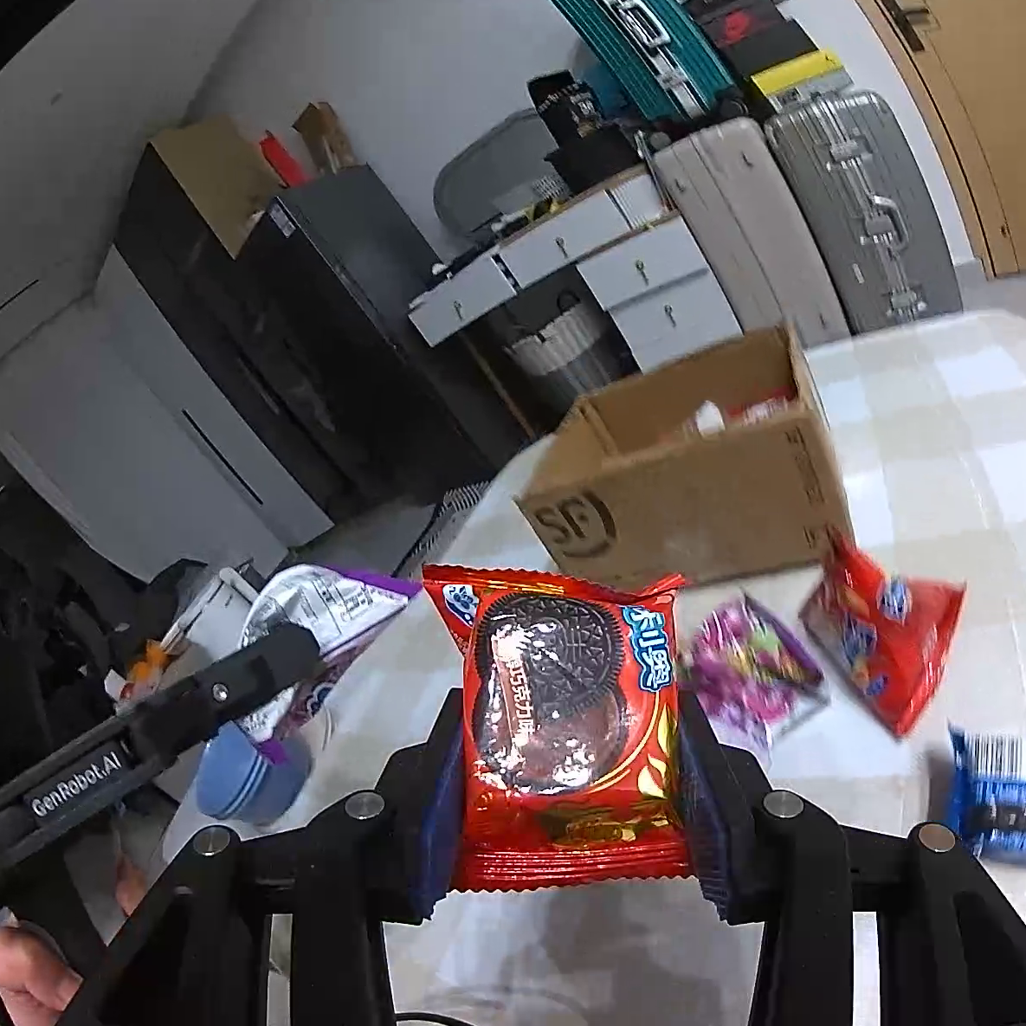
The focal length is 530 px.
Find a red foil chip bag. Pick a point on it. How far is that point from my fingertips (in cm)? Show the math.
Where the fingertips would meet: pixel (575, 721), depth ≈ 12.9 cm
Red foil chip bag: pixel (568, 664), depth ≈ 10.0 cm
Forward = object depth - fingertip depth = 10.0 - 12.9 = -2.9 cm
Right of the fingertips ≈ -0.2 cm
Down from the fingertips ≈ -1.9 cm
Straight-line distance = √(forward² + right² + down²) = √((-2.9)² + (-0.2)² + (-1.9)²) = 3.5 cm
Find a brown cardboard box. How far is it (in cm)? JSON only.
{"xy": [630, 504], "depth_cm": 33.1}
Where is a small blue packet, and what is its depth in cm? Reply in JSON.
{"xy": [1001, 770], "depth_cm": 14.8}
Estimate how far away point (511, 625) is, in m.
0.105
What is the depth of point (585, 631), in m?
0.105
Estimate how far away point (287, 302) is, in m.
1.778
